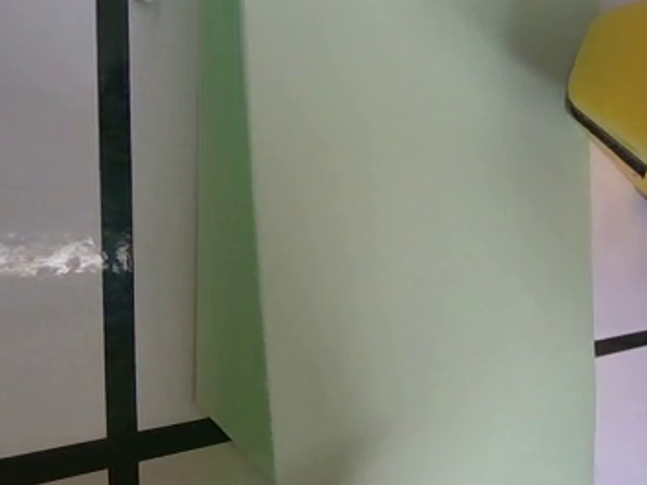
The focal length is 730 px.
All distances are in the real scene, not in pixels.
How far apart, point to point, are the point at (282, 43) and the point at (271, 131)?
About 0.5 inches

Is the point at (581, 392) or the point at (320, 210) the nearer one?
The point at (320, 210)

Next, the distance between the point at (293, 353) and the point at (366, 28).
About 2.0 inches

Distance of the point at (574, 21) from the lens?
About 5.9 inches

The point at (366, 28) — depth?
About 4.5 inches

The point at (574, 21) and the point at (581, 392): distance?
About 3.2 inches

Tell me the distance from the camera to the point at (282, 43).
About 4.1 inches

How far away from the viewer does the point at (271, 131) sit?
About 4.1 inches

